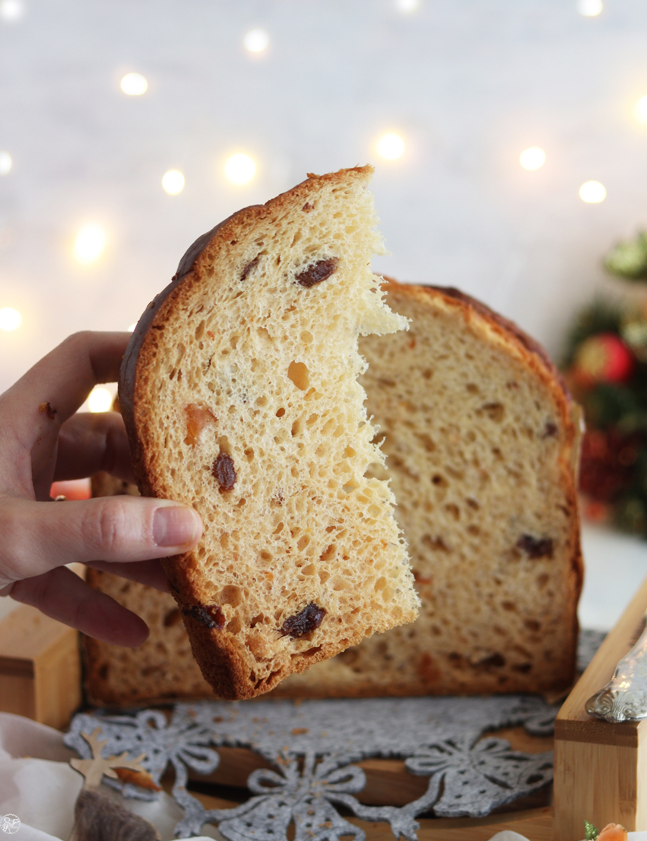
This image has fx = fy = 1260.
distance camera to the red bauble ornament at (603, 360) (metres): 0.855
grip width for the red bauble ornament at (603, 360) (metres): 0.040
